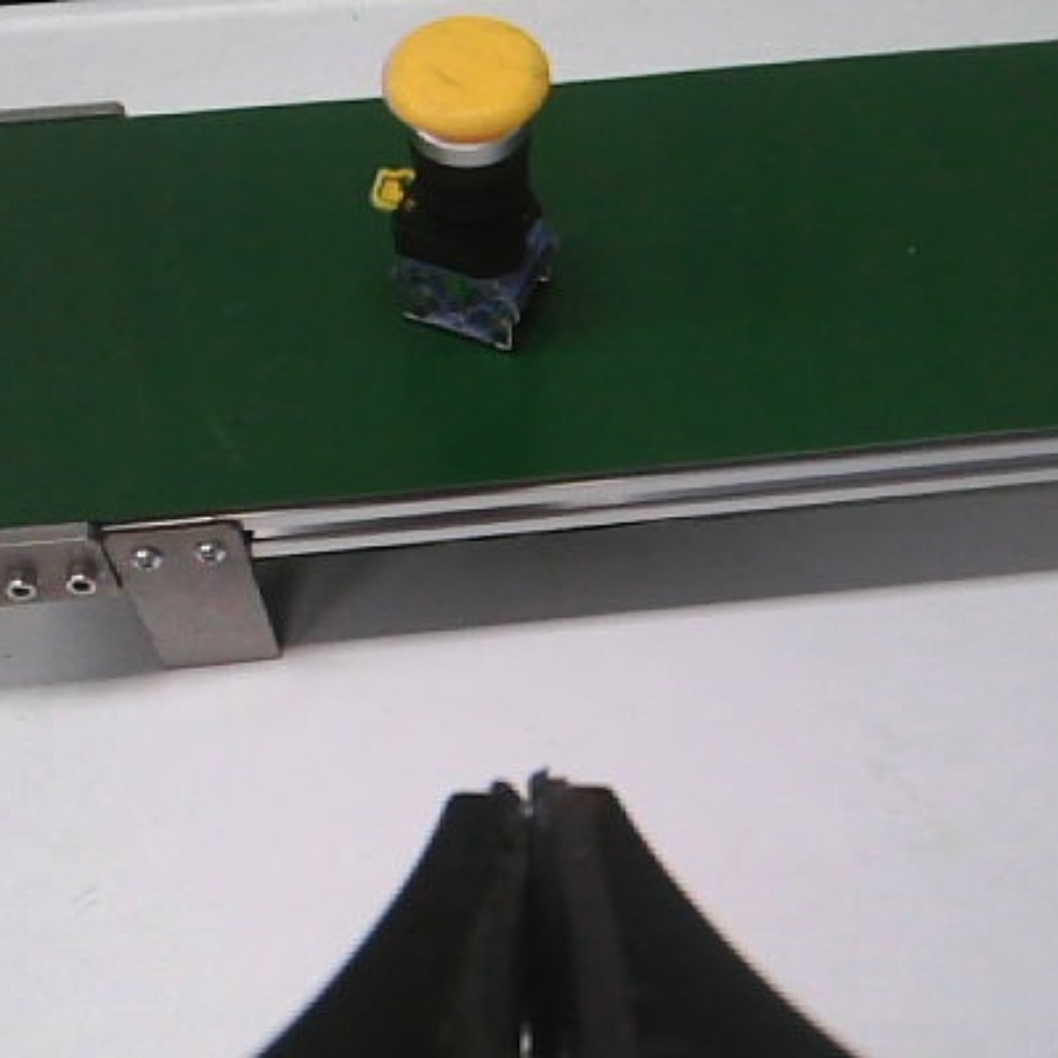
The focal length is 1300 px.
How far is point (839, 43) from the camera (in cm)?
52.0
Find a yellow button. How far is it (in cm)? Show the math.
Location: (470, 78)
Edge pixels: (385, 79), (547, 79)
Size in the image = 547 - 385 = 162 px
True size ≈ 3.8 cm
Depth = focal length * true size / size in the image = 1300 * 3.8 / 162 = 30.5 cm
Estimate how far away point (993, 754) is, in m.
0.363
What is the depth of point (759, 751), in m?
0.364
